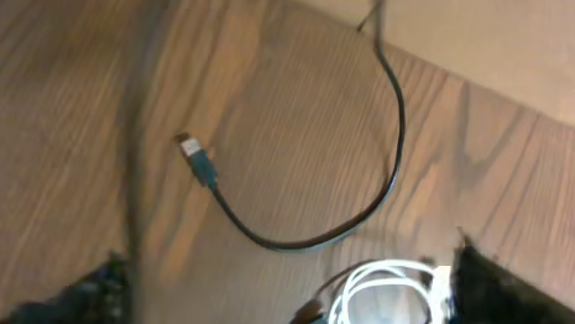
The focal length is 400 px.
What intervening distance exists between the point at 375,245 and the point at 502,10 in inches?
8.15

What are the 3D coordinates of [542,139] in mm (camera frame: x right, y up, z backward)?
(247, 22, -389)

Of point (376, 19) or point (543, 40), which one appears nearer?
point (543, 40)

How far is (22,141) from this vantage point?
1.037 ft

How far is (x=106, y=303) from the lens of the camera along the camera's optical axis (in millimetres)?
89

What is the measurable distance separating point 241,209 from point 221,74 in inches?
4.66

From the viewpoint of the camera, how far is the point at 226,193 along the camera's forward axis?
33.6cm

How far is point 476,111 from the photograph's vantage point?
382mm

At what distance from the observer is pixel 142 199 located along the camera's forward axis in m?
0.325

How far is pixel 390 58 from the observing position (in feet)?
1.230

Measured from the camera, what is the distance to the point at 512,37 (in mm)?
305

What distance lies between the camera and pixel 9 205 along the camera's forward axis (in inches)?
12.12

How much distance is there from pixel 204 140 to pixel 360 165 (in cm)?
13.8

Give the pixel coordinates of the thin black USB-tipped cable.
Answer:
(293,243)

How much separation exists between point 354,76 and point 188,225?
7.76 inches

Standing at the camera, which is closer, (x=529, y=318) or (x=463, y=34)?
(x=529, y=318)

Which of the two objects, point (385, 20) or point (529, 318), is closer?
point (529, 318)

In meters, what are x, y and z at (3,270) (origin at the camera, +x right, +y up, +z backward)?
(-0.216, -0.082, -0.301)

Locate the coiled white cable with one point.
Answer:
[386,315]
